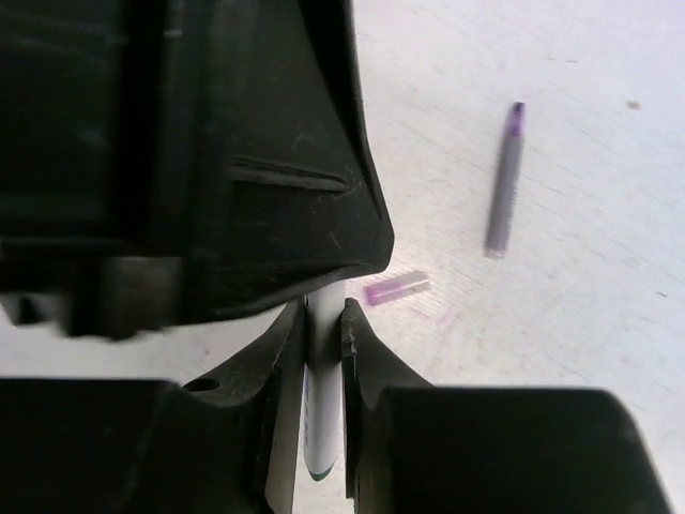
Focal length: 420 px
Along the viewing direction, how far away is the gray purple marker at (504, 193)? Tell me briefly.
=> The depth is 27.3 cm.
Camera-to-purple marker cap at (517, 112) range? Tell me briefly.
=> 28.0 cm, roughly.
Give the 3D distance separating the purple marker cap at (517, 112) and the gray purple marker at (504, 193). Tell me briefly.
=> Just about 5.7 cm.
